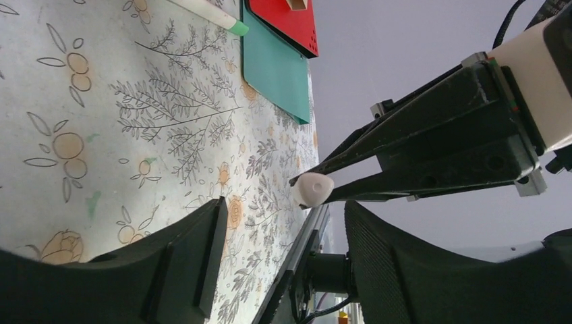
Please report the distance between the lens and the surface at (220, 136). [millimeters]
244 mm

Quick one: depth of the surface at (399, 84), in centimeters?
68.0 cm

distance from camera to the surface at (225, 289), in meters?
0.238 m

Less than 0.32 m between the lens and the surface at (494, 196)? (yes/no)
no

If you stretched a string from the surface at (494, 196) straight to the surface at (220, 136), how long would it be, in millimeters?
706 mm

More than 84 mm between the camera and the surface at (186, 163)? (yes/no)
yes

